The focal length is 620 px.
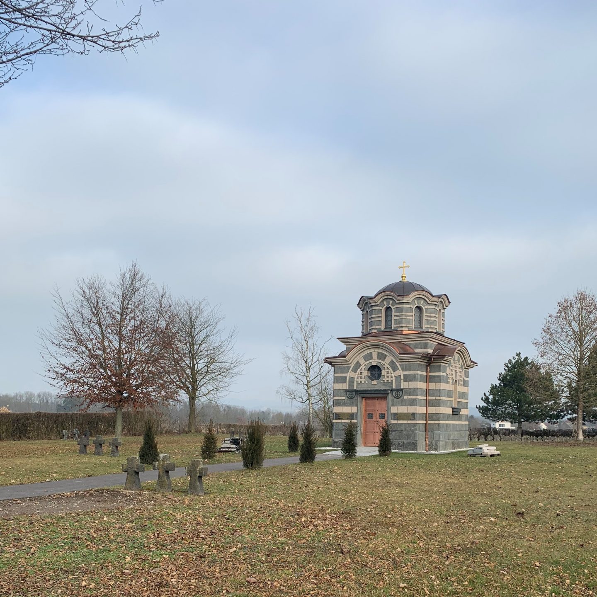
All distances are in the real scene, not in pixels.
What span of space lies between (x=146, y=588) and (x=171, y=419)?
51943 millimetres

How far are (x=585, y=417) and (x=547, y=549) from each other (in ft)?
151

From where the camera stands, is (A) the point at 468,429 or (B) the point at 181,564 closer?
(B) the point at 181,564

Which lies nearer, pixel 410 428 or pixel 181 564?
pixel 181 564

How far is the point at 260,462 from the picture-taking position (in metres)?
19.2

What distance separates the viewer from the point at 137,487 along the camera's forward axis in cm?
1351

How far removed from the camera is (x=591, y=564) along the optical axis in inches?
337

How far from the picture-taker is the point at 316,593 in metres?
7.20

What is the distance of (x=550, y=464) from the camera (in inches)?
918

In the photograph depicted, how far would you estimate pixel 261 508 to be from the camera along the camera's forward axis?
38.9ft

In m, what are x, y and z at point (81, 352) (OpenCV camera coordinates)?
(-11.83, 2.94, 33.94)

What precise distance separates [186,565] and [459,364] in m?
25.0

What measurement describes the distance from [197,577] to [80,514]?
3957 millimetres

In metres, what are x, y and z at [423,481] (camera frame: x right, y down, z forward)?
(3.42, 5.01, 17.12)

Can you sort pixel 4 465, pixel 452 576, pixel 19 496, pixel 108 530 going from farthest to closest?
pixel 4 465 → pixel 19 496 → pixel 108 530 → pixel 452 576

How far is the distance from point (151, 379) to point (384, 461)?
15654mm

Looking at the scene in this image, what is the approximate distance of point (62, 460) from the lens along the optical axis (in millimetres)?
20891

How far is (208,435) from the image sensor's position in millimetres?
21469

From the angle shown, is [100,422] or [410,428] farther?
[100,422]

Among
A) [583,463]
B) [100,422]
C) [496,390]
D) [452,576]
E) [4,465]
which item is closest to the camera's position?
[452,576]

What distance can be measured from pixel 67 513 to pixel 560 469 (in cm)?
1679

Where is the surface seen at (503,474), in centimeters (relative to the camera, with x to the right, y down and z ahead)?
(634, 544, 1928)

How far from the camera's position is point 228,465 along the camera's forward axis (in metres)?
20.5
